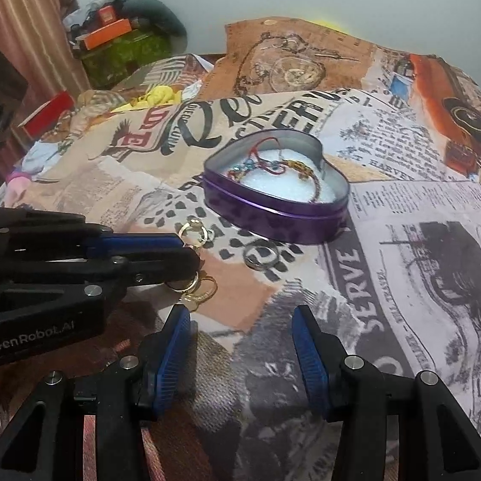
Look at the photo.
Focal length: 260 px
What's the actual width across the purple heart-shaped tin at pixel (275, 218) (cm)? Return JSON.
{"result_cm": 9.9}
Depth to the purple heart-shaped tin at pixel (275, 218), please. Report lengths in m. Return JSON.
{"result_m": 0.164}
